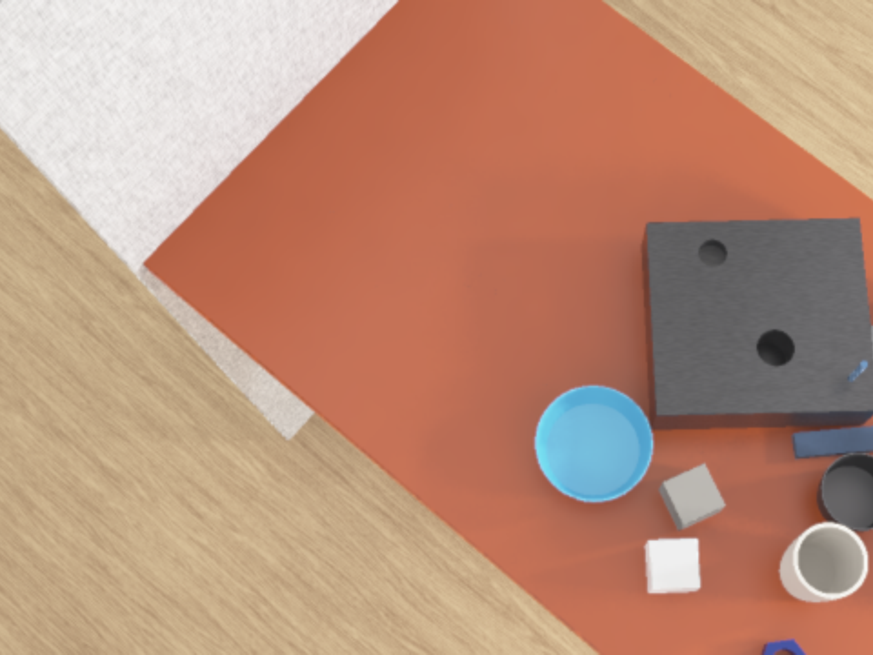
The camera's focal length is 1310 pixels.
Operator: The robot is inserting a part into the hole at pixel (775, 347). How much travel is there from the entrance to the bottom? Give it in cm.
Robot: 4 cm
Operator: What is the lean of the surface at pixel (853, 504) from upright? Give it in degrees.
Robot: 90°
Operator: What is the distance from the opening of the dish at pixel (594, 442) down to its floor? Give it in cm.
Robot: 3 cm
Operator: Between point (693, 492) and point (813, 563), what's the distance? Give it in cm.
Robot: 13 cm
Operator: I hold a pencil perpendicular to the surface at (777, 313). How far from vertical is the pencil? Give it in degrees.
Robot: 0°
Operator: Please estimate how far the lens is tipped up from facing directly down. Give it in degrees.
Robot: 17°
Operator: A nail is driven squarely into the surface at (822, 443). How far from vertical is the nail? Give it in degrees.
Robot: 0°
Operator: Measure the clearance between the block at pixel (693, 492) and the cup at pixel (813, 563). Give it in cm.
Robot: 6 cm
